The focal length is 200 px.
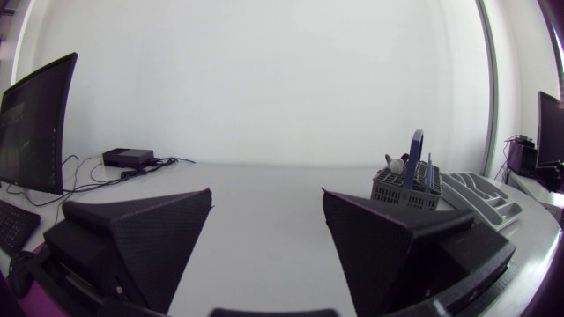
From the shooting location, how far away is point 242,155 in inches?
32.04

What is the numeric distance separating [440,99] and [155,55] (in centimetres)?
140.9

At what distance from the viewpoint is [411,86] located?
74.7 cm

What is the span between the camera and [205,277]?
0.242 meters

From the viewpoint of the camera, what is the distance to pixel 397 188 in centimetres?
29.7

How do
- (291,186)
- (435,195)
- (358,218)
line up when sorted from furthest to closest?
1. (291,186)
2. (435,195)
3. (358,218)

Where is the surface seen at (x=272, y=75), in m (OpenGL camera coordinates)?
(-0.004, 0.267, -0.749)

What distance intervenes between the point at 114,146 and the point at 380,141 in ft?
4.319

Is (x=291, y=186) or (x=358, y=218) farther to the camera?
(x=291, y=186)

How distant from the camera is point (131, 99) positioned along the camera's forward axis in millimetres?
763

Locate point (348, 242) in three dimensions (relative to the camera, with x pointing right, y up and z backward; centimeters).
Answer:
(3.1, -4.1, -7.1)

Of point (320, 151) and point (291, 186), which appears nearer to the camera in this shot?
point (291, 186)

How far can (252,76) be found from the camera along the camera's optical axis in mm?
750

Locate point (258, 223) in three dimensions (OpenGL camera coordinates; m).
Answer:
(-0.033, -0.173, -0.409)

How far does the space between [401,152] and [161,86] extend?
3.730ft

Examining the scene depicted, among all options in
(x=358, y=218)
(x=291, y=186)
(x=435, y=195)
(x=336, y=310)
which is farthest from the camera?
(x=291, y=186)

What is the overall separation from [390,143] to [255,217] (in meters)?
0.703

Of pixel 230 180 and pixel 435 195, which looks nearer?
pixel 435 195

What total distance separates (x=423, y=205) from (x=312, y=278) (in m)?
0.214

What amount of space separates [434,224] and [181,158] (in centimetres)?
90.3

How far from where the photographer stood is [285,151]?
31.90 inches

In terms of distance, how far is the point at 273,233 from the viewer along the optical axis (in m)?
0.372

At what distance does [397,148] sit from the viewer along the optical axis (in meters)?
0.806
